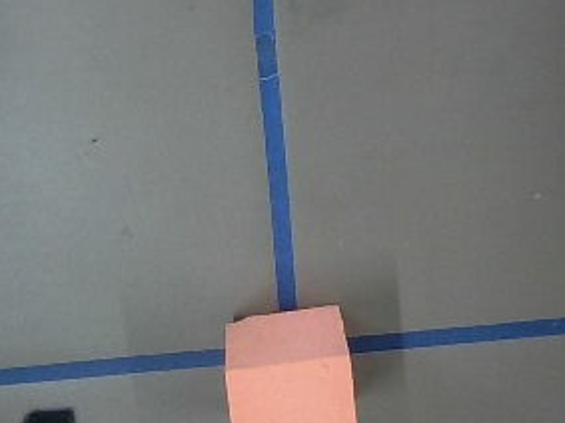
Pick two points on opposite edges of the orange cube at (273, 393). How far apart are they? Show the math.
Actual size ~ 6.1 cm
Opposite edges: (227, 399), (352, 383)
Size in the image = sqrt((352 - 227)**2 + (399 - 383)**2) = 126 px
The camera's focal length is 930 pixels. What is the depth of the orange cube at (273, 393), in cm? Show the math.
Distance = focal length * actual size / size in the image = 930 * 6.1 / 126 = 45.0 cm
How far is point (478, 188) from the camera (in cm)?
49.3
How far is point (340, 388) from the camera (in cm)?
44.9
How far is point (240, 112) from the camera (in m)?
0.480
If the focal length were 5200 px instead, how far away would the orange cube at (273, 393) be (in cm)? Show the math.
Distance = focal length * actual size / size in the image = 5200 * 6.1 / 126 = 251.7 cm
